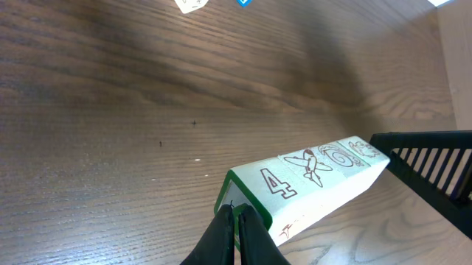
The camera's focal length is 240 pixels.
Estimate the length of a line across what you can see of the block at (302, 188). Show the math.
Physical size ≈ 3.6 cm
Endpoints: (293, 152), (312, 224)
Size in pixels = √((312 - 293)² + (224 - 152)²) = 74 px
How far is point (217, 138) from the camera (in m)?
0.245
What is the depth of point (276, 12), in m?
0.318
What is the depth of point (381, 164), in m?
0.150
